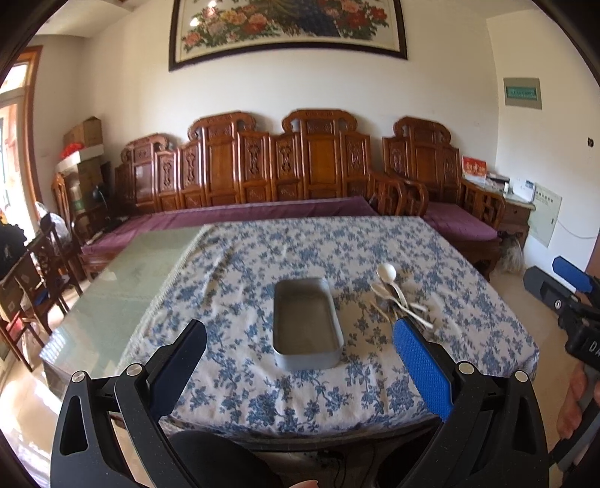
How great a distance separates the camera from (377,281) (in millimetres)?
594

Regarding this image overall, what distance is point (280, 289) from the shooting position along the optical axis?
52.8cm

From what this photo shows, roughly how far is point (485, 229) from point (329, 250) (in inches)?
44.83

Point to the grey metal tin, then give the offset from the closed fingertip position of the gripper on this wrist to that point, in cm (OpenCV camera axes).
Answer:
(306, 324), offset (1.5, 11.2, 34.5)

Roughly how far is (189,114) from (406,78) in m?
1.68

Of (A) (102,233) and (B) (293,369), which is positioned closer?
(B) (293,369)

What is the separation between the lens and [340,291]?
0.57m

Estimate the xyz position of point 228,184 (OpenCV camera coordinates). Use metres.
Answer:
(-0.504, -0.501, 1.536)

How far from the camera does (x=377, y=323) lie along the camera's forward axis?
469mm

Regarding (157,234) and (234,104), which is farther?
(234,104)

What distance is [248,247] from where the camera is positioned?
77.1 cm

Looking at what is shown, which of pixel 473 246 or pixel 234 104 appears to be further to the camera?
pixel 234 104

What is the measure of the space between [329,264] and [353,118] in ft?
4.09

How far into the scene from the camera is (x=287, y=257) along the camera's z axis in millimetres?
710

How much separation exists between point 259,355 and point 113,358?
1.162ft

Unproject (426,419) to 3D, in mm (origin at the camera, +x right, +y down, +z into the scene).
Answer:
(229, 295, 291)

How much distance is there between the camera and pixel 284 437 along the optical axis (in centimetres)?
29.0

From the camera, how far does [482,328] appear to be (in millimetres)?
405
